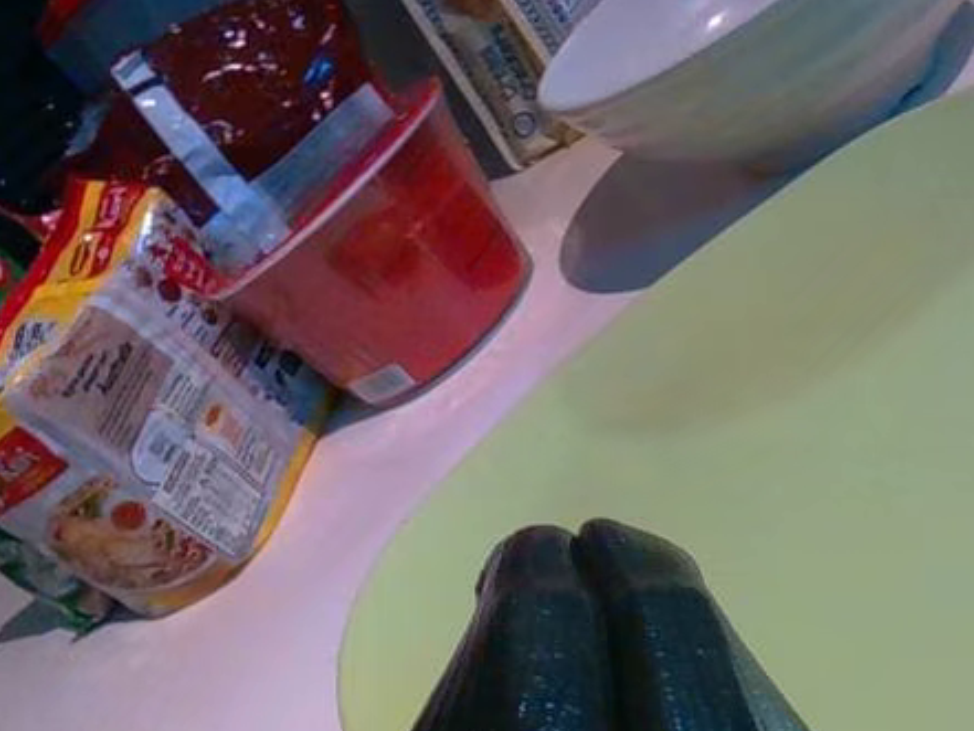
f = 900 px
- Verify: width of the red container > 20 centimetres? (Y/N)
- N.
- whats closer to the camera the red container or the green plate
- The green plate.
- Can you measure the white bowl at [758, 60] to the green plate at [851, 354], in centimeters? Round it.
- 9 centimetres.
- What's the depth of the white bowl in this frame, in centimeters? Round it.
- 24 centimetres.
